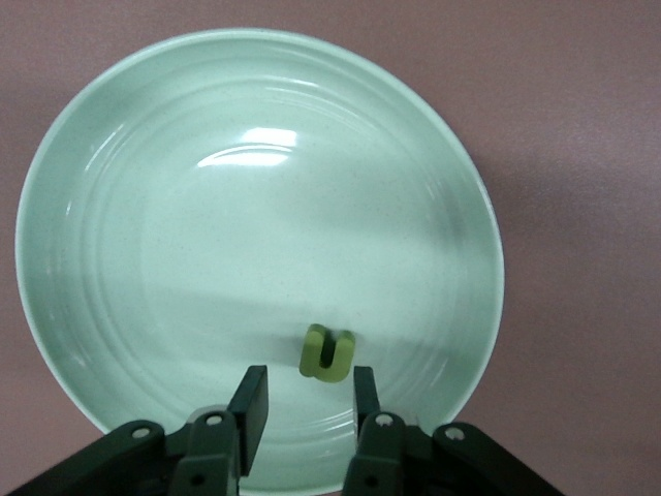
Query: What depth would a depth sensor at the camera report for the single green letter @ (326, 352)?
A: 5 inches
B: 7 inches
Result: B
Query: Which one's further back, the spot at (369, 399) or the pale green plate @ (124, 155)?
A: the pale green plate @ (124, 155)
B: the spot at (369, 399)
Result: A
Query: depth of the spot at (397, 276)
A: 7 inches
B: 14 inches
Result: A
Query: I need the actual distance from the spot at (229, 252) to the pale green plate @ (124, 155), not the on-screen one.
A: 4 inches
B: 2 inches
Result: B
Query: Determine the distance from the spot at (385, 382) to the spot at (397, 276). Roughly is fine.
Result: 2 inches
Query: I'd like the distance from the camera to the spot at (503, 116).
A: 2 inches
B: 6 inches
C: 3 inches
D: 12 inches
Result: B
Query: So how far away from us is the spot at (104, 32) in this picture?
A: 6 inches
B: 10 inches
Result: A
